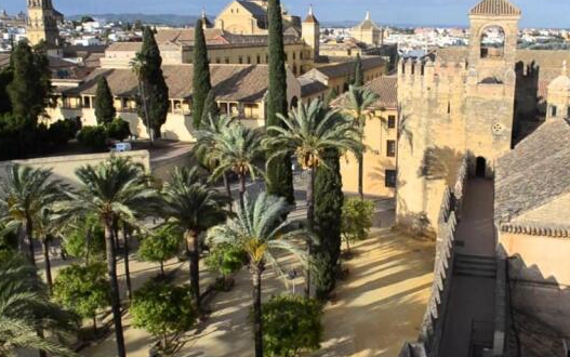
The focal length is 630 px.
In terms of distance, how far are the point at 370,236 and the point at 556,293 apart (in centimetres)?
1579

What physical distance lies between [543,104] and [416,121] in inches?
522

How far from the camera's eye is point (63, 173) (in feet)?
130

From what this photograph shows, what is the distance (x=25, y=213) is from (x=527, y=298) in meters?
19.3

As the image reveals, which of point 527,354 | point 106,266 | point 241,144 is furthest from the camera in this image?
point 241,144

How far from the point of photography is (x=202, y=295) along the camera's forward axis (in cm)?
2815

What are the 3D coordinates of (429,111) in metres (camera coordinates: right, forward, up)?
(7.70, 32.99, 3.53)

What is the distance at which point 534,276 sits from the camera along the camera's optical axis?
20415 millimetres

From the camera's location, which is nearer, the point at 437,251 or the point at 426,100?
the point at 437,251

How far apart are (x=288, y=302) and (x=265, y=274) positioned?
8940 mm

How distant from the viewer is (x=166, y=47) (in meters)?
66.0

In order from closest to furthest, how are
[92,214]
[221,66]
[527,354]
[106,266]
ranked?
1. [527,354]
2. [92,214]
3. [106,266]
4. [221,66]

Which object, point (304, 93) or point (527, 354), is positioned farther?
point (304, 93)

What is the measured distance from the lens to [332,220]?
28.3 metres

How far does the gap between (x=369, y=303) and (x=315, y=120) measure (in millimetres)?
8288

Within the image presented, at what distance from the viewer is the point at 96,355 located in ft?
77.3

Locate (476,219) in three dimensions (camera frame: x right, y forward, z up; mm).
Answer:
(8271, 26873, -1753)

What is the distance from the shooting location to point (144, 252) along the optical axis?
2807 cm

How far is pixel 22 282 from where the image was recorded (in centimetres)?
1618

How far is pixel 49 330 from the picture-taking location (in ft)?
53.3

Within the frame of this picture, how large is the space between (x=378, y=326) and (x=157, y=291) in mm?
8816

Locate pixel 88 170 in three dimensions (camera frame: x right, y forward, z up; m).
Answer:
(-6.53, 20.95, 0.27)

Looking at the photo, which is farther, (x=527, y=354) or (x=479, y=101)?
(x=479, y=101)
